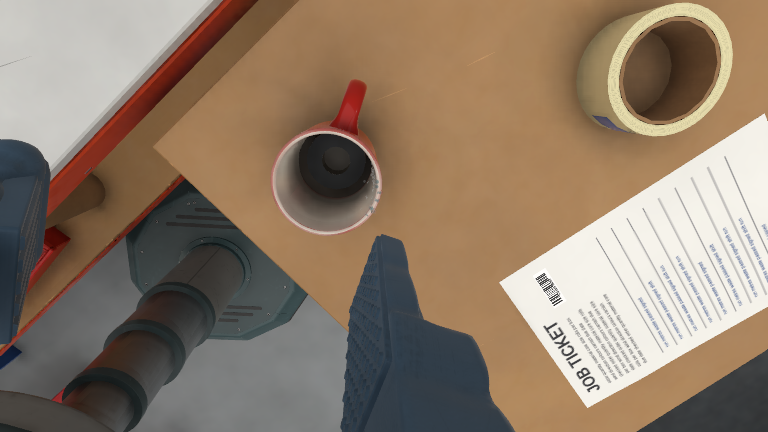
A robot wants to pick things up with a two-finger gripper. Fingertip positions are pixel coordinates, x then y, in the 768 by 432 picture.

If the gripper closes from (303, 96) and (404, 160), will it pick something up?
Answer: No

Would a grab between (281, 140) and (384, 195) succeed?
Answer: Yes

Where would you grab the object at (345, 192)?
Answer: [[275, 152], [382, 197]]

